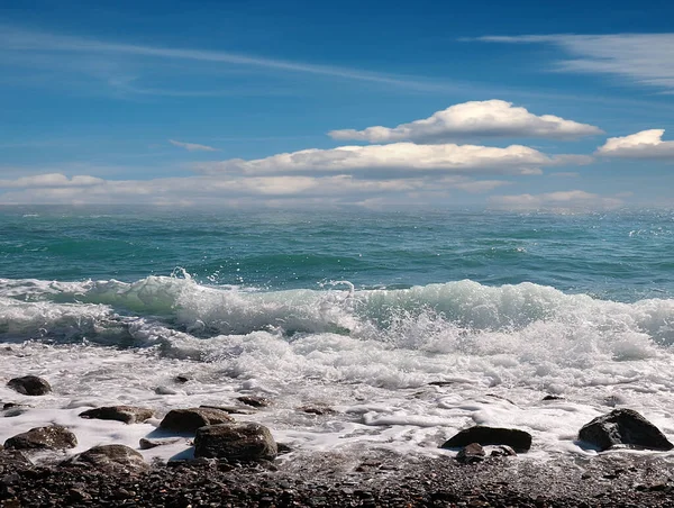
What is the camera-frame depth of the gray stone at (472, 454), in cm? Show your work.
Edges: (456, 455), (485, 455)
Physical span across the line of sight ≈ 31.8 cm
Apparent span = 485 - 456 = 29 px
Focal length ≈ 610 px
Depth = focal length × physical span / apparent span = 610 × 31.8 / 29 = 668.9 cm
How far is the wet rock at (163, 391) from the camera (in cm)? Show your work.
Edges: (154, 391), (176, 391)
Physical span across the line of sight ≈ 34.6 cm
Apparent span = 176 - 154 = 22 px
Depth = focal length × physical span / apparent span = 610 × 34.6 / 22 = 959.4 cm
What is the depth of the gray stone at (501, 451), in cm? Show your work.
Edges: (489, 452), (516, 453)
Physical span across the line of sight ≈ 29.5 cm
Apparent span = √((516 - 489)² + (453 - 452)²) = 27 px
Depth = focal length × physical span / apparent span = 610 × 29.5 / 27 = 666.5 cm
